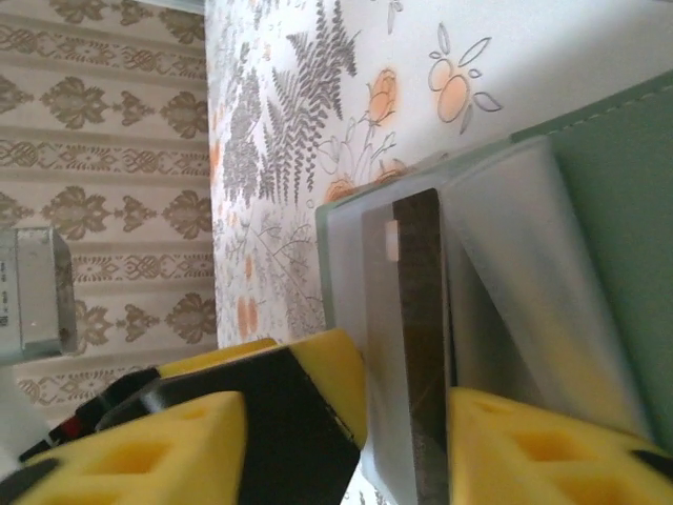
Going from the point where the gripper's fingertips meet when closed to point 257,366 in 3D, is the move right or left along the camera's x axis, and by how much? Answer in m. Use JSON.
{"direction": "left", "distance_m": 0.022}

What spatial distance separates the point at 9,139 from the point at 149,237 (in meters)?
0.190

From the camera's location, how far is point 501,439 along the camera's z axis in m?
0.067

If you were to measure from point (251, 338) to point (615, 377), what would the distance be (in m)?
0.294

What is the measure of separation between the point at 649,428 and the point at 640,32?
69 mm

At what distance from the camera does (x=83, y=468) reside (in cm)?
6.2

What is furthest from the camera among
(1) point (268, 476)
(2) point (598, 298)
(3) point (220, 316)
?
(3) point (220, 316)

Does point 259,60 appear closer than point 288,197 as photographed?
No

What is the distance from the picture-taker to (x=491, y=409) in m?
0.080

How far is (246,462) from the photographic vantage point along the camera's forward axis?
96 mm

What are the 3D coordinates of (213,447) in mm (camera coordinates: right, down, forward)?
(-22, 35, 73)

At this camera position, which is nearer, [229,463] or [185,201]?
[229,463]

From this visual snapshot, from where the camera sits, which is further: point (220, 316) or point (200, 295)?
point (200, 295)

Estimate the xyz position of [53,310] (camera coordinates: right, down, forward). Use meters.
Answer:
(-0.089, 0.018, 0.126)

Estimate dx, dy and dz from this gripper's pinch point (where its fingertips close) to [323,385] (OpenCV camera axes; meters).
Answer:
(-0.006, 0.000, 0.018)

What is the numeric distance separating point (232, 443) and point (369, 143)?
0.113 meters

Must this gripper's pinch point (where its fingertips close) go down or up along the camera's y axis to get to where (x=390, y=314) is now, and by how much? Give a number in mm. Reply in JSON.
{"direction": "up", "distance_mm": 20}

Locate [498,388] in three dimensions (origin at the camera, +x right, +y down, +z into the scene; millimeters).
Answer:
(36, 31, 93)

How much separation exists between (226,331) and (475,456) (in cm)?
39.7

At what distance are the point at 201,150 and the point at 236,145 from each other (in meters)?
0.239

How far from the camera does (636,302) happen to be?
0.072m

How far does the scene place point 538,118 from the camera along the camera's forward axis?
9.0 cm

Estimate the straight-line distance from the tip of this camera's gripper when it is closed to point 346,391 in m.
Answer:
0.024

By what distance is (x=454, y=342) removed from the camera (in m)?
0.101

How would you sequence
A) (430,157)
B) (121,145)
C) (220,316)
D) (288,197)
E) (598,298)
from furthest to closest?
(121,145)
(220,316)
(288,197)
(430,157)
(598,298)

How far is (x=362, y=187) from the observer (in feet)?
0.532

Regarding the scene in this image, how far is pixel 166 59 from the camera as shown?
573 mm
